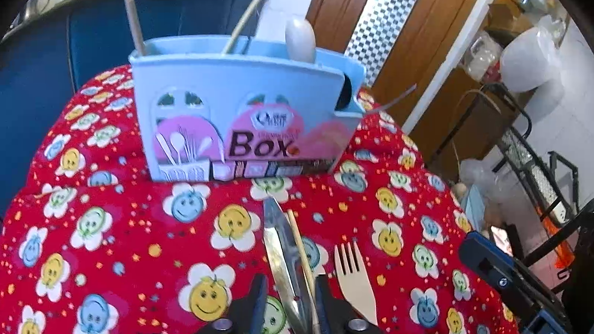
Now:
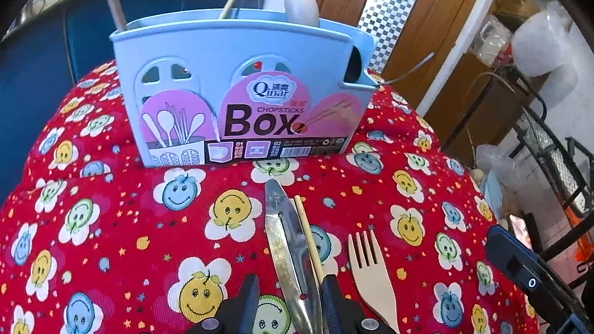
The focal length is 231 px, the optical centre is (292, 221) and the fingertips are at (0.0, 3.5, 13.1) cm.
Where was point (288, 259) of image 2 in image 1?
[283, 267]
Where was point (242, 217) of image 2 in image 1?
[243, 229]
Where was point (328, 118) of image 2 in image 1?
[319, 143]
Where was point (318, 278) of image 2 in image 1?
[308, 283]
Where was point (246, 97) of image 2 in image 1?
[249, 124]
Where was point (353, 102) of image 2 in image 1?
[342, 129]
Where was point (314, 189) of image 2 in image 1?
[305, 205]
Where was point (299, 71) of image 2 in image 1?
[296, 104]
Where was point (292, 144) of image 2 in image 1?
[287, 165]
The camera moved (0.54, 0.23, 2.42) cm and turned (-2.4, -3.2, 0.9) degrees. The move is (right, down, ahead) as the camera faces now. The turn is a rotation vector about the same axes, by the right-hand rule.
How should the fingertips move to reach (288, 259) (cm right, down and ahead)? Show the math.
Match in image 1: (283, 267)
Lens distortion: small
With the camera's turn undone = (283, 267) rotated by (2.4, 3.2, -0.9) degrees = (297, 257)
Parallax in x = 297 − 288 = 9 px, too small to triangulate
Estimated depth ≈ 13.4 cm
Right of the camera = (x − centre x) × depth / focal length = (288 − 292) × 13.4 / 231 = -0.2 cm
Down from the camera = (y − centre y) × depth / focal length = (259 − 221) × 13.4 / 231 = 2.2 cm
From the fingertips = (right, down, depth) − fingertips = (-0.2, 2.2, 13.4) − (0.0, 3.5, 13.1) = (-0.2, -1.3, 0.3) cm
Between the fingers? maybe
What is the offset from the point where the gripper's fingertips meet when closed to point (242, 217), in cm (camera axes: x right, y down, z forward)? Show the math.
Match in image 1: (243, 229)
Lens distortion: small
With the camera's turn undone = (243, 229) rotated by (2.4, 3.2, -0.9) degrees = (256, 220)
Parallax in x = 256 − 242 = 14 px
Pixels from centre = 256 − 292 = -36 px
Depth = (focal length × move right − pixels from centre × move ahead) / parallax = (231 × 0.54 − (-36) × 2.42) / 14 = (124.74 − (-87.12)) / 14 = 211.86 / 14 = 15.1 cm
Right of the camera = (x − centre x) × depth / focal length = (242 − 292) × 15.1 / 231 = -3.3 cm
Down from the camera = (y − centre y) × depth / focal length = (217 − 221) × 15.1 / 231 = -0.3 cm
From the fingertips = (right, down, depth) − fingertips = (-3.3, -0.3, 15.1) − (0.0, 3.5, 13.1) = (-3.3, -3.8, 2.0) cm
Between the fingers? no
